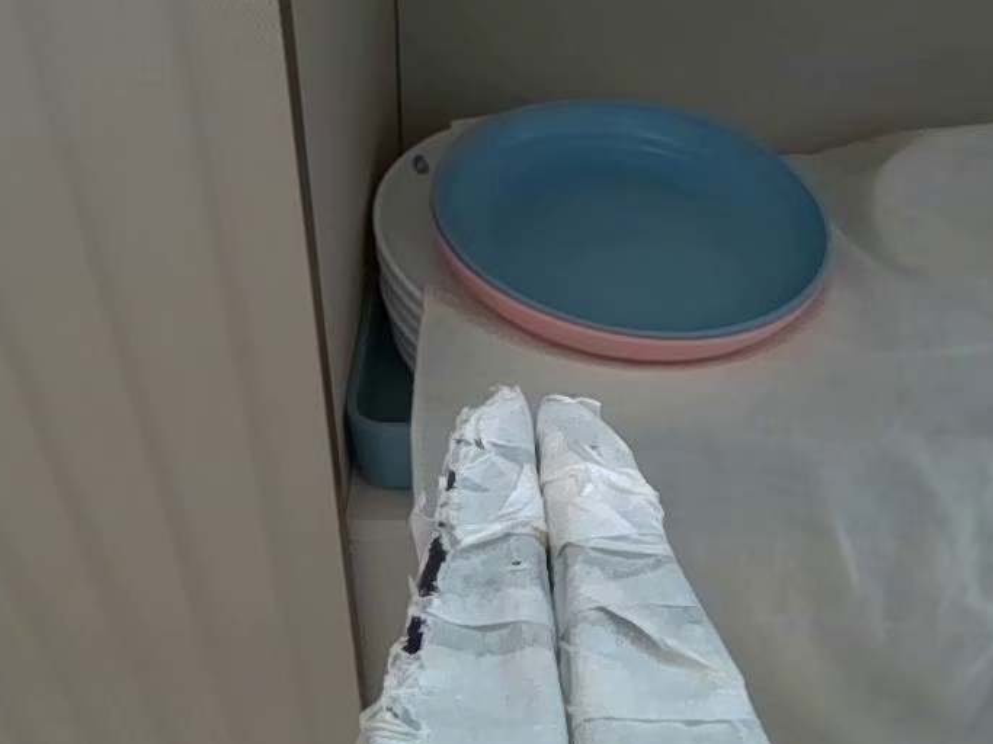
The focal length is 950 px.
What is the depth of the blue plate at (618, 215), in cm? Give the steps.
Actual size ≈ 18.7 cm
Edge pixels: (436, 179), (826, 257)
Size in the image = √((826 - 436)² + (257 - 179)²) = 398 px
Distance from the camera = focal length × actual size / size in the image = 950 × 18.7 / 398 = 44.6 cm
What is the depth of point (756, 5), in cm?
59.0
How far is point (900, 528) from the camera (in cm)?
41.1
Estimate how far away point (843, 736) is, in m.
0.497
